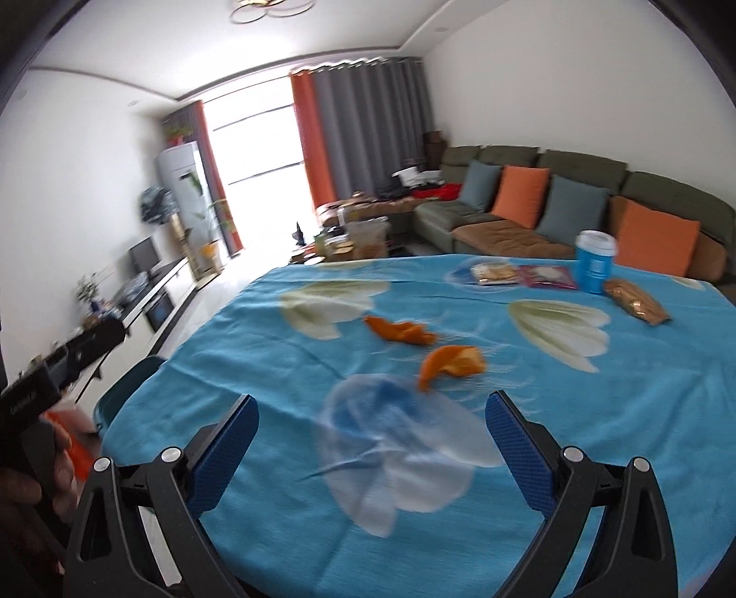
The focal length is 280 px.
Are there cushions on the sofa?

Yes, there are cushions on the sofa.

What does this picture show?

A two-jawed gripper faces a cloth-covered table holding orange peel-like pieces, a cup and some packets, with a living room behind it.

From the camera's point of view, is the purple wrapper near (x=550, y=276) or the blue flowered tablecloth near (x=258, y=368) farther away?

the purple wrapper

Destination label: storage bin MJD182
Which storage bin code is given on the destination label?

The storage bin code is MJD182.

